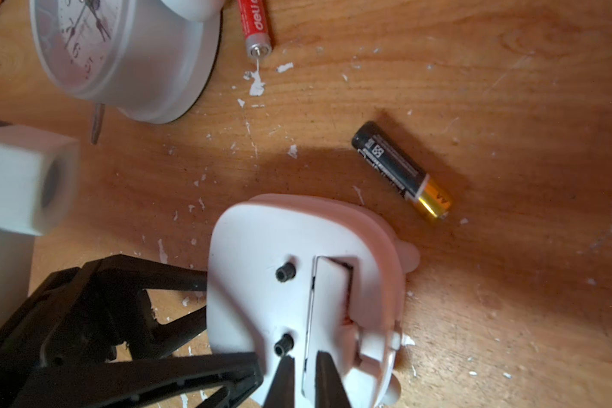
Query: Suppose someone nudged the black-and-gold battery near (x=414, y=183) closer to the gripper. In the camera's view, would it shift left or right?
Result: left
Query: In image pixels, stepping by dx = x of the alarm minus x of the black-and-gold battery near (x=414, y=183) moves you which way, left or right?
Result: left
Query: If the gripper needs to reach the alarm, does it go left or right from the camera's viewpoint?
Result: left
